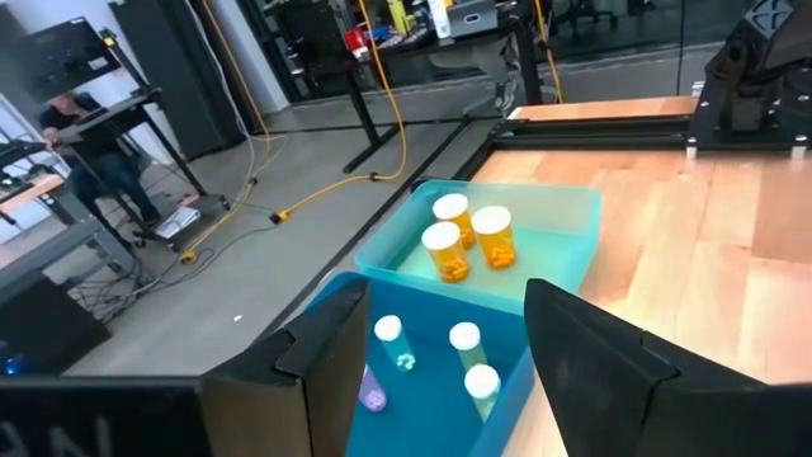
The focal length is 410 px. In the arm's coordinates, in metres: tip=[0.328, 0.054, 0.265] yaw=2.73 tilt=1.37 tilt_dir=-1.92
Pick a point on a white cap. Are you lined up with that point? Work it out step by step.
White cap: at (480, 376)
Spot straight below the gripper: below the picture
Error right in the picture ≈ -0.010 m
Error up in the picture ≈ 0.138 m
Picture right, in the arm's axes = (cos(yaw), sin(yaw)) = (cos(2.73), sin(2.73)) = (-0.916, 0.400)
Picture up, in the arm's axes = (-sin(yaw), cos(yaw)) = (-0.400, -0.916)
Move = error right × picture right + error up × picture up = -0.010 × (-0.916, 0.400) + 0.138 × (-0.400, -0.916) = (-0.046, -0.130) m
Target = tip + move = (0.328, 0.054) + (-0.046, -0.130) = (0.282, -0.076) m
Distance to move = √((-0.046)² + (-0.130)²) = 0.138 m
Lined up (within 0.02 m)? 0.138 ≥ 0.02, so no
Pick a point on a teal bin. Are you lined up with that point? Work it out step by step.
Teal bin: at (553, 210)
Spot straight below the gripper: below the picture
Error right in the picture ≈ 0.114 m
Error up in the picture ≈ 0.366 m
Picture right, in the arm's axes = (cos(yaw), sin(yaw)) = (cos(2.73), sin(2.73)) = (-0.916, 0.400)
Picture up, in the arm's axes = (-sin(yaw), cos(yaw)) = (-0.400, -0.916)
Move = error right × picture right + error up × picture up = 0.114 × (-0.916, 0.400) + 0.366 × (-0.400, -0.916) = (-0.251, -0.290) m
Target = tip + move = (0.328, 0.054) + (-0.251, -0.290) = (0.077, -0.236) m
Distance to move = √((-0.251)² + (-0.290)²) = 0.384 m
Lined up (within 0.02 m)? 0.384 ≥ 0.02, so no
